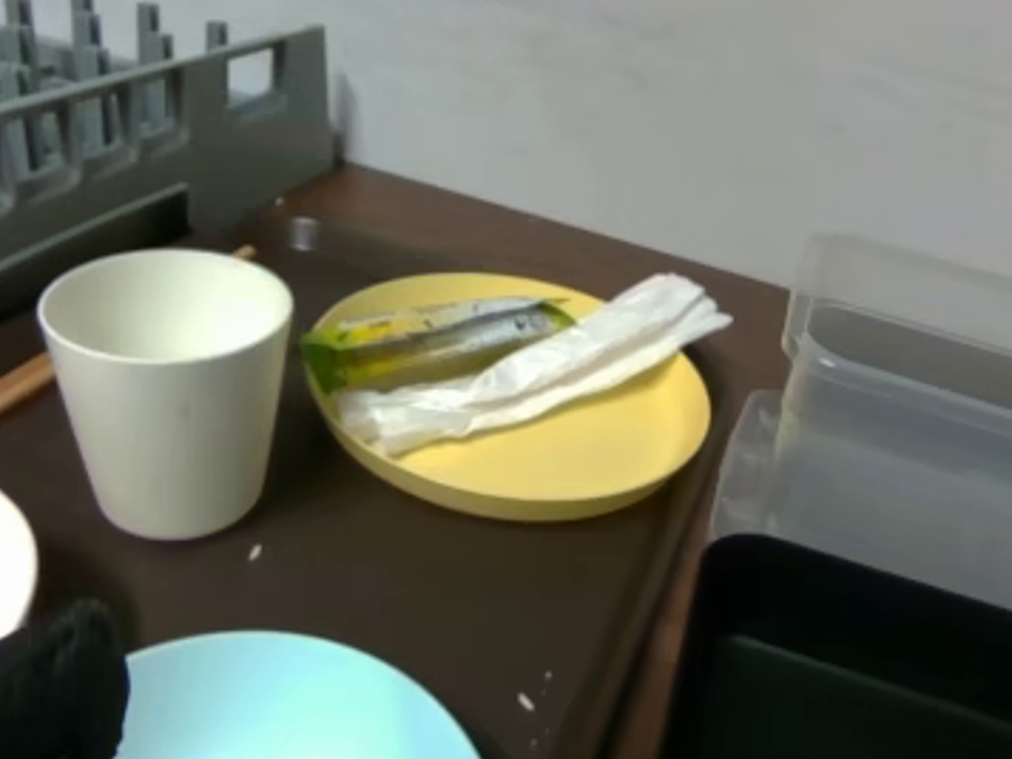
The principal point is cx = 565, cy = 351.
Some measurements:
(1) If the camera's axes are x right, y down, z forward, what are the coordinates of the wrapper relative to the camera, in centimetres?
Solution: (-3.6, 0.1, 43.5)
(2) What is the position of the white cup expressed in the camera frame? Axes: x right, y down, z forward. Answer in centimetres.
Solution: (-12.1, 1.0, 28.0)
